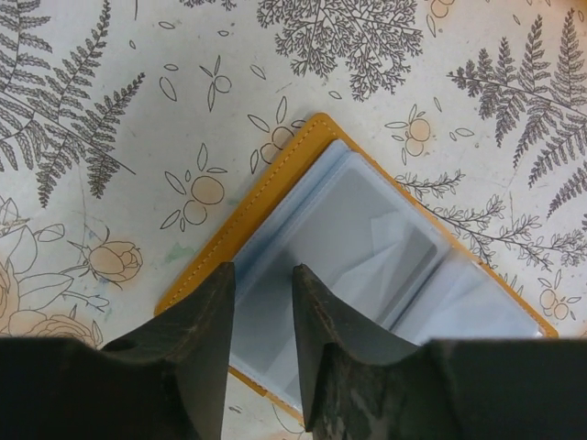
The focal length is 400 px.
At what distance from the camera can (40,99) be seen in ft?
0.445

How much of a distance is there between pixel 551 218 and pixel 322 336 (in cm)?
16.4

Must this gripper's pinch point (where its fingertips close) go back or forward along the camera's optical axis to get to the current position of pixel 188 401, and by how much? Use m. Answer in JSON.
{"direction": "back", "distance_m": 0.087}

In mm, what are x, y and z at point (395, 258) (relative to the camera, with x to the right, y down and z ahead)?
(43, 16, 170)

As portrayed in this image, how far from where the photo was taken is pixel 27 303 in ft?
0.453

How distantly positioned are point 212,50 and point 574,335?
8.47 inches

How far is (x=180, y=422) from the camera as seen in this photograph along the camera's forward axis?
0.060 meters

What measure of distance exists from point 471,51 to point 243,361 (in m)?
0.165

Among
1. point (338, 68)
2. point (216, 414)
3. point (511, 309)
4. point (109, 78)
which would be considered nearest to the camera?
point (216, 414)

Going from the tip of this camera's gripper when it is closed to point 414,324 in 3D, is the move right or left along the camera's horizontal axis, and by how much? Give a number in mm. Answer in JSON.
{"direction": "right", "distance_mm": 63}

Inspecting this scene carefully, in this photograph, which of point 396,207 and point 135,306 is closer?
point 135,306

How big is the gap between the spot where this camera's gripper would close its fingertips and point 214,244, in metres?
0.023

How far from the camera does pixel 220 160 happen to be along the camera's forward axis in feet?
0.504

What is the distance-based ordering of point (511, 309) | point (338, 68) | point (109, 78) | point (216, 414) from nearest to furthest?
point (216, 414) < point (109, 78) < point (338, 68) < point (511, 309)

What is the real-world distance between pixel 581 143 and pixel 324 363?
7.62 inches

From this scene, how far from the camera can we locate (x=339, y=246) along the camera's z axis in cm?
16.4

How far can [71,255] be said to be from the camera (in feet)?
0.464

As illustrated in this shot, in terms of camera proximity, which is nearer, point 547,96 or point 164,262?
point 164,262

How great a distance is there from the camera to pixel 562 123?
0.636 feet

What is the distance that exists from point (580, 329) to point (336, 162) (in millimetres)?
152

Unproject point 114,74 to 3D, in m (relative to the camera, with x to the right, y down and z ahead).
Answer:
(-0.066, -0.054, 0.142)

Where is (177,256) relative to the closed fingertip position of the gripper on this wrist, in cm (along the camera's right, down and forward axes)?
(-3.4, -0.6, 0.3)

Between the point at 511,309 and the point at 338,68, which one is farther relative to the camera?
the point at 511,309

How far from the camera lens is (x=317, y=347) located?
7.5 centimetres

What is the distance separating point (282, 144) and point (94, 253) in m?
0.084

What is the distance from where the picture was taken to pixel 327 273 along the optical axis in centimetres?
16.4

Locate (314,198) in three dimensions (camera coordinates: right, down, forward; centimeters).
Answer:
(0.8, -0.9, 16.0)
